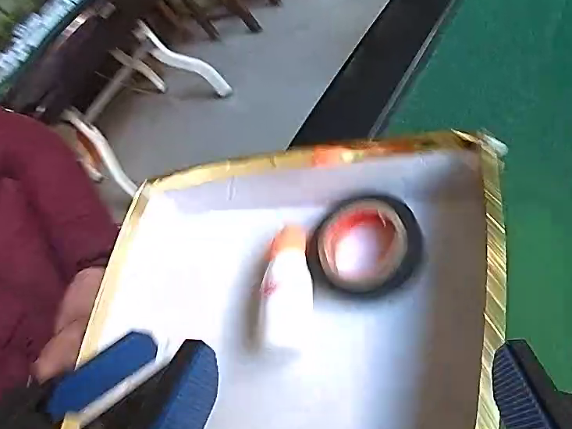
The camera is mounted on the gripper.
Input: the white bottle how wide
Output: 1.1 in.
